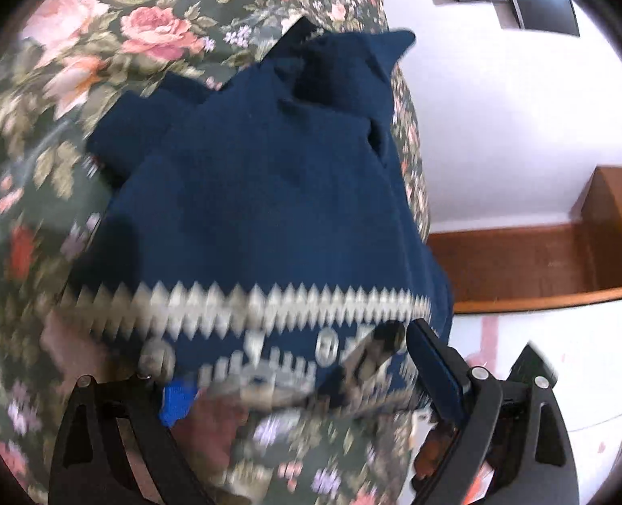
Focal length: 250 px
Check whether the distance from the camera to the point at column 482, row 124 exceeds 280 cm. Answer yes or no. No.
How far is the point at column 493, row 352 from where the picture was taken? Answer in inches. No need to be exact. Depth: 39 in.
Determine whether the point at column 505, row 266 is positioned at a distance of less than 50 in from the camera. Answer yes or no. No.
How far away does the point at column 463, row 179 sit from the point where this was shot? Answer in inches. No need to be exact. About 64 in.
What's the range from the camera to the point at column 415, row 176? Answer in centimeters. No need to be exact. Depth: 46 cm.
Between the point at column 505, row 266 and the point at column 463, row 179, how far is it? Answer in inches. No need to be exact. Roughly 33 in in a straight line.
